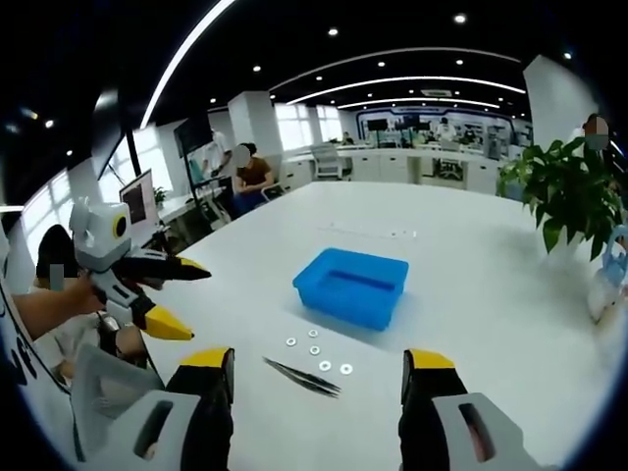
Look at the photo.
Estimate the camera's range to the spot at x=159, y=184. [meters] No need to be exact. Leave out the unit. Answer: 3.31
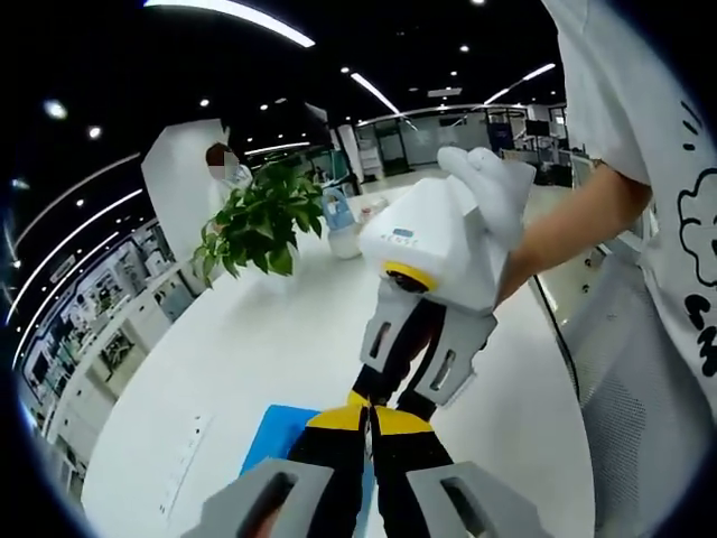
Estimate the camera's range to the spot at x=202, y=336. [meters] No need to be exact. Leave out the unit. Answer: 0.55
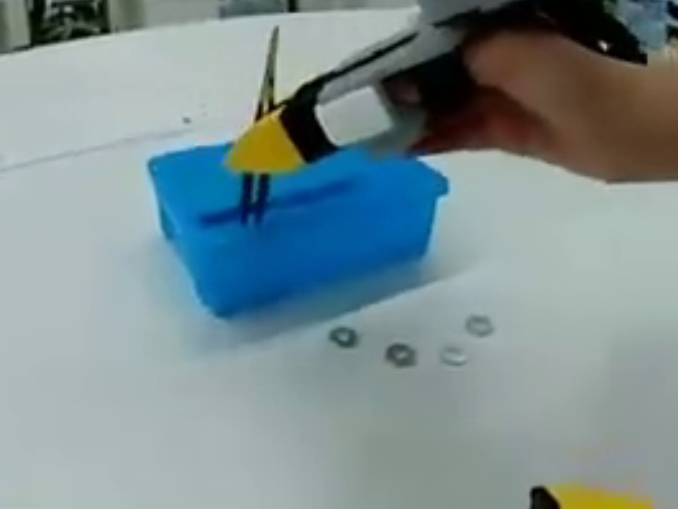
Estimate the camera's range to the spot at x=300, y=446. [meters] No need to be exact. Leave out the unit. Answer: 0.24
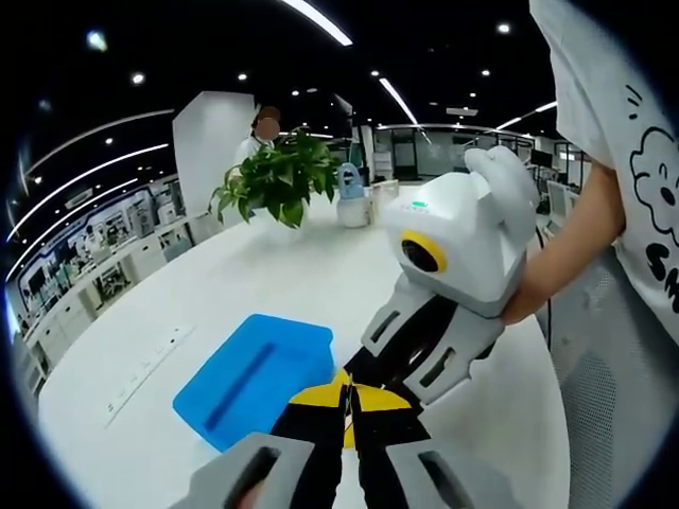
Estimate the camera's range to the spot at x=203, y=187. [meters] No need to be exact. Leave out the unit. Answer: 2.33
